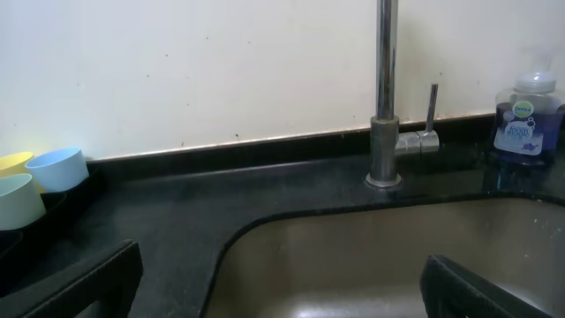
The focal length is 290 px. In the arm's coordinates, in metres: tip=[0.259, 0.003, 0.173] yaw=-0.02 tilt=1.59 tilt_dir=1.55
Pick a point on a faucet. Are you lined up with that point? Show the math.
Faucet: pixel (386, 98)
Spot straight below the gripper: below the image
Offset right in the image ≈ 0.123 m
Offset up in the image ≈ 0.301 m
Image right, in the arm's axes = (cos(yaw), sin(yaw)) = (cos(-0.02), sin(-0.02)) = (1.000, -0.020)
Image up, in the arm's axes = (-sin(yaw), cos(yaw)) = (0.020, 1.000)
Move = offset right × image right + offset up × image up = 0.123 × (1.000, -0.020) + 0.301 × (0.020, 1.000) = (0.129, 0.299) m
Goal = tip + move = (0.259, 0.003) + (0.129, 0.299) = (0.388, 0.302) m
Distance to move = √(0.129² + 0.299²) = 0.326 m
Lined up (within 0.02 m)? 0.326 ≥ 0.02, so no
